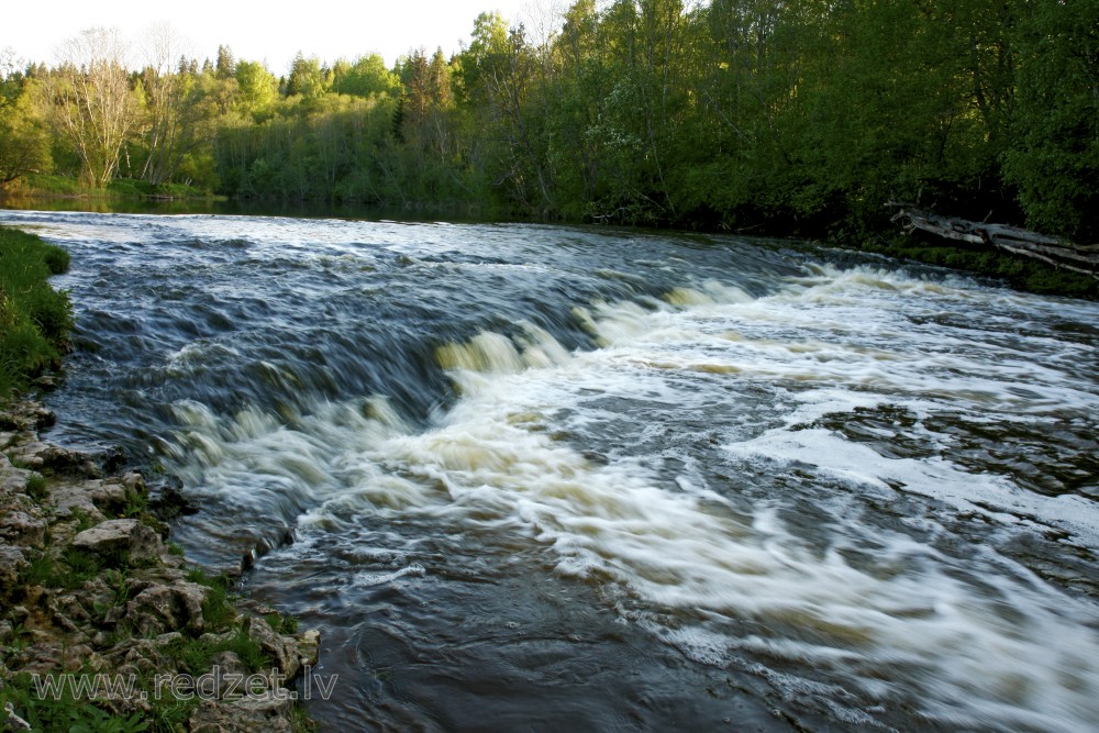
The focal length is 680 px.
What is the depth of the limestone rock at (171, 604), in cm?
289.6
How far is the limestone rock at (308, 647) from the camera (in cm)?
317.0
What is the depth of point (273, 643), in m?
2.994
